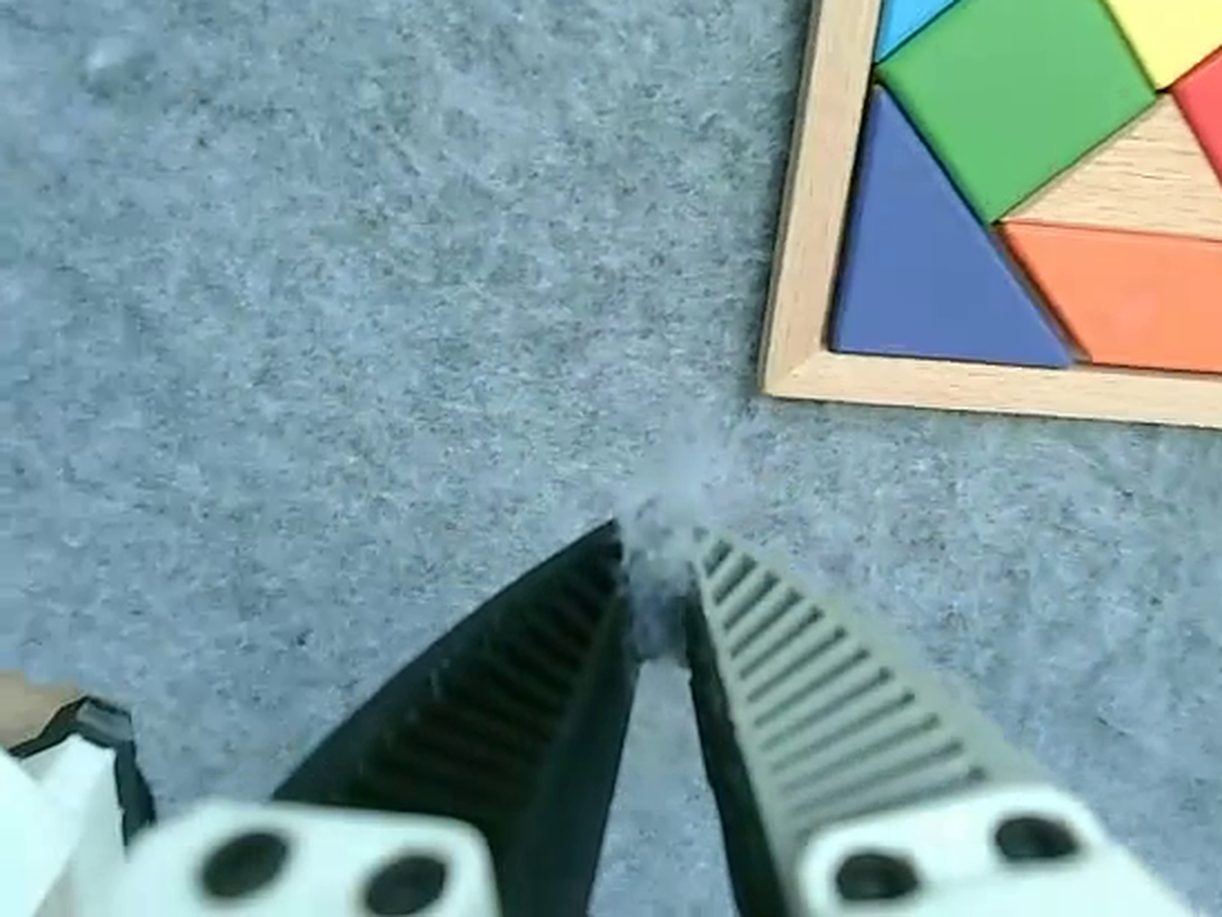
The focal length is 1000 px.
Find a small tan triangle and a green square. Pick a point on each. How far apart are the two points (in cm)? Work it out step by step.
Small tan triangle: pixel (1149, 181), depth ≈ 18.0 cm
Green square: pixel (1025, 72), depth ≈ 17.0 cm
Gap across the image ≈ 3.0 cm
Depth gap = 18.0 − 17.0 = 1.0 cm
Distance = √(gap across the image² + depth gap²) = √(3.0² + 1.0²) = 3.2 cm
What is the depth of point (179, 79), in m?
0.170
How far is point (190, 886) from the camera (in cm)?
7.0
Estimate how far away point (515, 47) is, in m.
0.172
